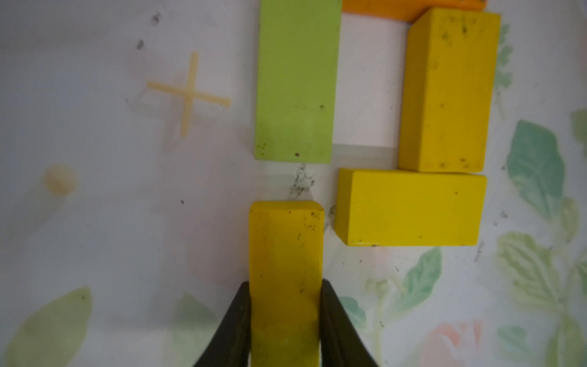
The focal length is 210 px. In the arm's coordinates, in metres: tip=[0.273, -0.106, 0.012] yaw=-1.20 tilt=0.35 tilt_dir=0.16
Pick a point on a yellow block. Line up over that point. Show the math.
Yellow block: at (286, 254)
Going straight down, the gripper lands at: (287, 294)
Offset right in the picture ~ -0.001 m
Offset up in the picture ~ 0.025 m
Picture right, in the arm's axes = (cos(yaw), sin(yaw)) = (cos(-1.20), sin(-1.20)) = (0.362, -0.932)
Picture up, in the arm's axes = (-sin(yaw), cos(yaw)) = (0.932, 0.362)
Move = offset right * picture right + offset up * picture up = -0.001 * (0.362, -0.932) + 0.025 * (0.932, 0.362) = (0.023, 0.010) m
Goal = tip + move = (0.273, -0.106) + (0.023, 0.010) = (0.296, -0.096) m
Distance to move = sqrt(0.023**2 + 0.010**2) = 0.025 m
Lined up already (within 0.02 m)? 0.025 >= 0.02, so no
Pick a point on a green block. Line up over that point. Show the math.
Green block: at (295, 80)
Going straight down, the gripper lands at: (287, 294)
Offset right in the picture ~ 0.002 m
Offset up in the picture ~ 0.086 m
Picture right, in the arm's axes = (cos(yaw), sin(yaw)) = (cos(-1.20), sin(-1.20)) = (0.362, -0.932)
Picture up, in the arm's axes = (-sin(yaw), cos(yaw)) = (0.932, 0.362)
Move = offset right * picture right + offset up * picture up = 0.002 * (0.362, -0.932) + 0.086 * (0.932, 0.362) = (0.081, 0.029) m
Goal = tip + move = (0.273, -0.106) + (0.081, 0.029) = (0.354, -0.077) m
Distance to move = sqrt(0.081**2 + 0.029**2) = 0.086 m
Lined up already (within 0.02 m)? 0.086 >= 0.02, so no
